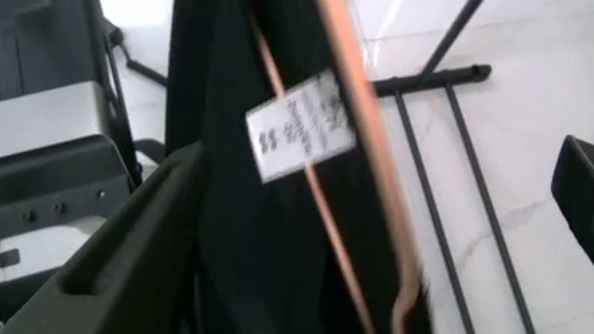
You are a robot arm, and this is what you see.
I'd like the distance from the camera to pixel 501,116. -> 117.9cm
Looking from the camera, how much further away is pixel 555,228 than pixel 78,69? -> 67.3cm
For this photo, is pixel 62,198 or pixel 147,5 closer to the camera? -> pixel 62,198
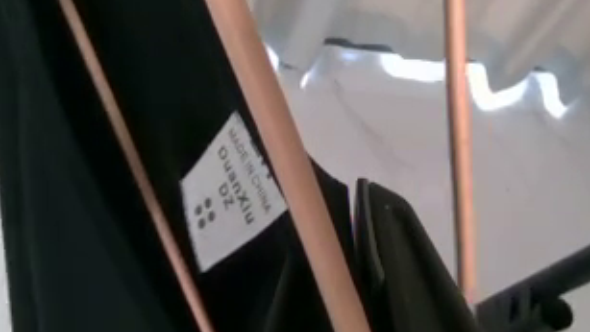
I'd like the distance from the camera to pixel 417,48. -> 140.8cm
